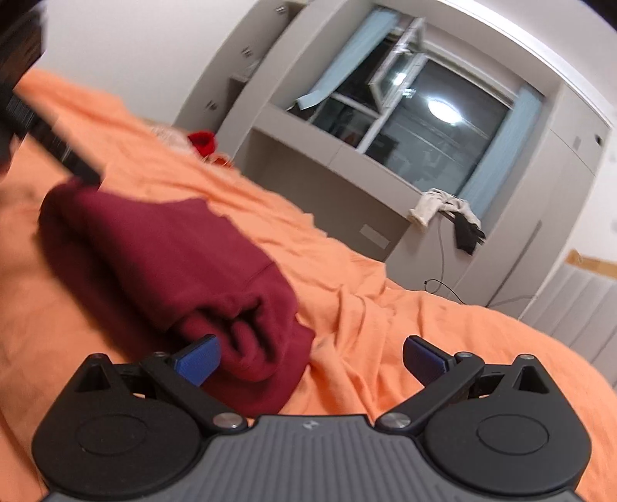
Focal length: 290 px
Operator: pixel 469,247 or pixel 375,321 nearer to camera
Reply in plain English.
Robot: Pixel 375,321 sits closer.
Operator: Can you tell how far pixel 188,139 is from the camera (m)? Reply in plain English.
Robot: Roughly 1.32 m.
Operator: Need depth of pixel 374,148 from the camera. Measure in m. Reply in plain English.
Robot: Looks like 2.47 m.
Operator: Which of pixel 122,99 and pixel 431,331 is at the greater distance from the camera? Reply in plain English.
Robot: Pixel 122,99 is the farther one.
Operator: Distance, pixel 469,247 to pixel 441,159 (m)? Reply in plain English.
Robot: roughly 1.17 m
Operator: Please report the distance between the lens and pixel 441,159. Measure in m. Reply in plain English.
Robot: Around 2.34 m.
